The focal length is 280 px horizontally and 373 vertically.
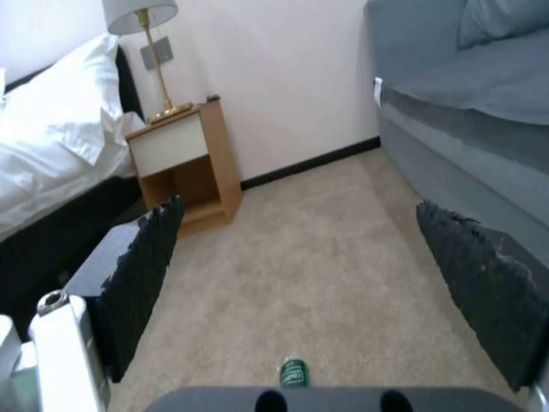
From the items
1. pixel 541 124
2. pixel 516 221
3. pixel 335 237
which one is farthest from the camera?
pixel 335 237

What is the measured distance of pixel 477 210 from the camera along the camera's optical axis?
22.62 inches

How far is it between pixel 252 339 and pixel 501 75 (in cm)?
69.3

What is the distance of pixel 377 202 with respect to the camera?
41.75 inches

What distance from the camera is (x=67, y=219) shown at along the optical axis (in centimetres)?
103.9

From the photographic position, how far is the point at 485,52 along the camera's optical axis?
0.88 m

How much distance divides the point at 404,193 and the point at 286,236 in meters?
0.46

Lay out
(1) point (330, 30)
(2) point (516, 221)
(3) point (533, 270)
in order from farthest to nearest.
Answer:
(1) point (330, 30) → (2) point (516, 221) → (3) point (533, 270)

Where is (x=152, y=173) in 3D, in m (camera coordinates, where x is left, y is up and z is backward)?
(0.587, 0.122, -1.332)

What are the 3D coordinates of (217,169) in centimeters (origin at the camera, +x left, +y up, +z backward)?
(27.7, 13.4, -133.7)

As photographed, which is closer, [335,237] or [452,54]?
[335,237]

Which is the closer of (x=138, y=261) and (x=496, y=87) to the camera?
(x=138, y=261)

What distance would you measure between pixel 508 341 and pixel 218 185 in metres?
1.29

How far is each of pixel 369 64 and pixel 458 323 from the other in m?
1.19

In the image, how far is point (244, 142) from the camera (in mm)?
1643

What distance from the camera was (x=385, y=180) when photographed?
1.20 metres

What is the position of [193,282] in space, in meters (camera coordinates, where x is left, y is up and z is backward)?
(0.299, -0.207, -1.016)

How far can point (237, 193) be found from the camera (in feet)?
5.09

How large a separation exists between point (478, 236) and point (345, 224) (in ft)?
3.06

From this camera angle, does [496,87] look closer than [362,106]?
Yes

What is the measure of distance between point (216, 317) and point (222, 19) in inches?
48.63

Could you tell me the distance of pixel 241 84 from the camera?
1574 millimetres

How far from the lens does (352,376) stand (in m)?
0.53
